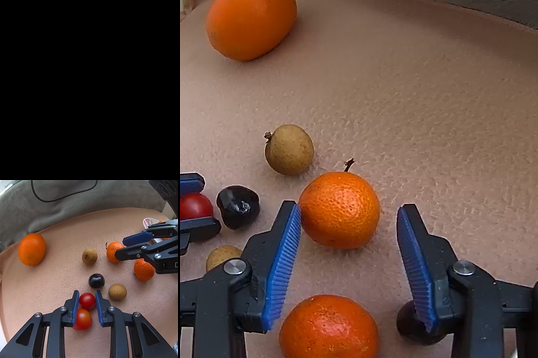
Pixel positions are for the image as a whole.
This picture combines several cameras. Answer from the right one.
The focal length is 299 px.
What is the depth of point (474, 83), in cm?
16.5
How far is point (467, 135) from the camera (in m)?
0.15
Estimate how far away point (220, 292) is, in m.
0.06
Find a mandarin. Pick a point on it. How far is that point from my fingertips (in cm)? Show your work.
Where the fingertips would meet: at (347, 218), depth ≈ 12.9 cm
Mandarin: at (338, 209), depth ≈ 11.8 cm
Forward = object depth - fingertip depth = 11.8 - 12.9 = -1.1 cm
Right of the fingertips ≈ -0.4 cm
Down from the fingertips ≈ -0.7 cm
Straight-line distance = √(forward² + right² + down²) = √((-1.1)² + (-0.4)² + (-0.7)²) = 1.4 cm
